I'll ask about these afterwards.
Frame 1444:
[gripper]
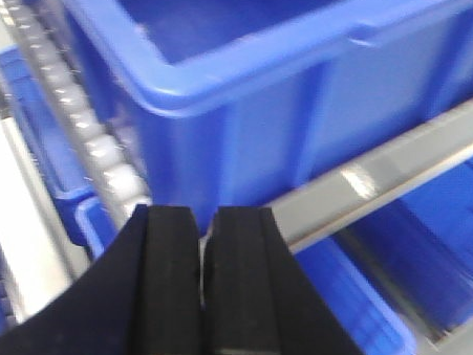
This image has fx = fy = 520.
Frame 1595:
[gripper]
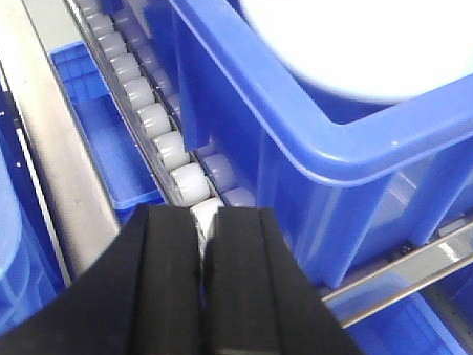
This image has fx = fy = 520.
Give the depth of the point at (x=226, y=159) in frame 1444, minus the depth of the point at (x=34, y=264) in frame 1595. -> 111 mm
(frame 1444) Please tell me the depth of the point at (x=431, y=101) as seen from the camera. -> 425 mm
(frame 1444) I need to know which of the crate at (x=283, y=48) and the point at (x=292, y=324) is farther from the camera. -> The crate at (x=283, y=48)
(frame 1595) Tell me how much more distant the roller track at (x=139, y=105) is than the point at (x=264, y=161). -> 198 mm
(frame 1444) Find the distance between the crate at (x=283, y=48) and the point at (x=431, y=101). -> 220 mm
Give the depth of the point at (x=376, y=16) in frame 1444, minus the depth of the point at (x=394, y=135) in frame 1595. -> 74 mm
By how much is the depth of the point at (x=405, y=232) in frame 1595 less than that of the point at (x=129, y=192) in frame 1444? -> 69 mm
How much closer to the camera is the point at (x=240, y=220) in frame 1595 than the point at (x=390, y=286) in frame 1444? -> 834 mm
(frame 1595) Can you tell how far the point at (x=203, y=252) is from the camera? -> 108 mm
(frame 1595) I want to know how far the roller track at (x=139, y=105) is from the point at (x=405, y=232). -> 241 mm
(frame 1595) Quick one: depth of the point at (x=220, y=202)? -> 401 mm
